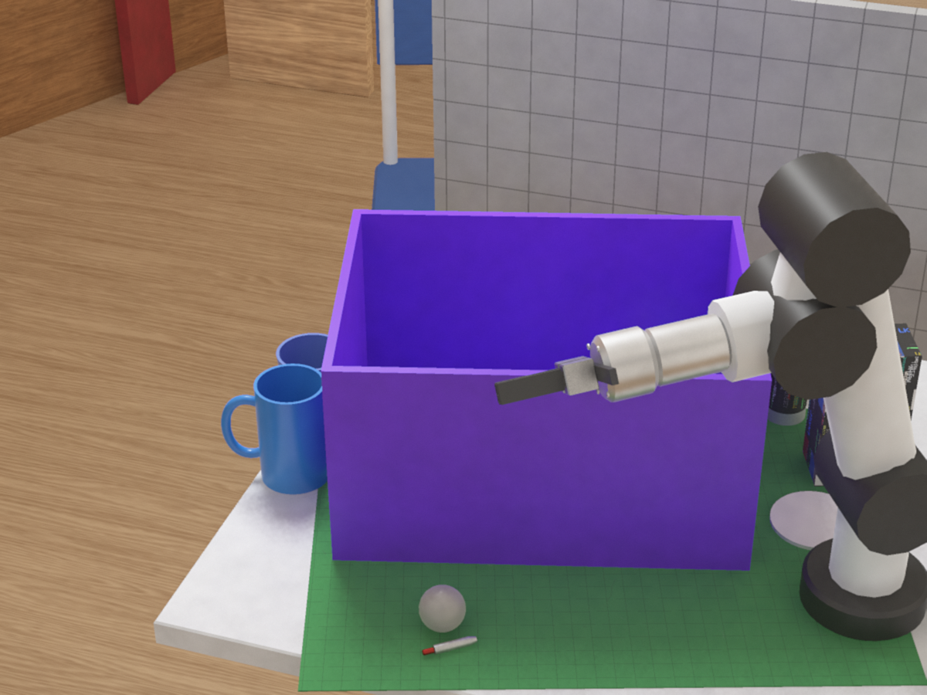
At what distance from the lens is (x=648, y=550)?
162.2 cm

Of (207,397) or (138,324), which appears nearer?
(207,397)

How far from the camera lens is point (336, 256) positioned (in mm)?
3952

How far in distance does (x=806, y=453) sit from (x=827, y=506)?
79 millimetres

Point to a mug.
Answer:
[285, 428]

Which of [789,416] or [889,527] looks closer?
[889,527]

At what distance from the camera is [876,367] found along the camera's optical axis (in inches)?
55.08

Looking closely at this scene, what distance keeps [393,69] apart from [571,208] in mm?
1148

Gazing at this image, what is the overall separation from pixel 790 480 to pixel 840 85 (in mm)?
505

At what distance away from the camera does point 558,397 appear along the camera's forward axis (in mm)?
1529

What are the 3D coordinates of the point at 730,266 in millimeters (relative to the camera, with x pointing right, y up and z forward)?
(276, 83, 1764)

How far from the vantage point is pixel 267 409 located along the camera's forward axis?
5.511ft

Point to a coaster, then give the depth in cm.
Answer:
(804, 518), 168.9 cm

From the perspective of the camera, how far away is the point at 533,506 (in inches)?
62.93

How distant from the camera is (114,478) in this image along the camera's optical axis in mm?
3254

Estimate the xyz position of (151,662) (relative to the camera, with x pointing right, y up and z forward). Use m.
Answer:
(-0.519, -0.524, 2.835)

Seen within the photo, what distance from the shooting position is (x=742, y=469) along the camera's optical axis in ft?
5.132

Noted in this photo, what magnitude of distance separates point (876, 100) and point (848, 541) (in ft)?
2.134
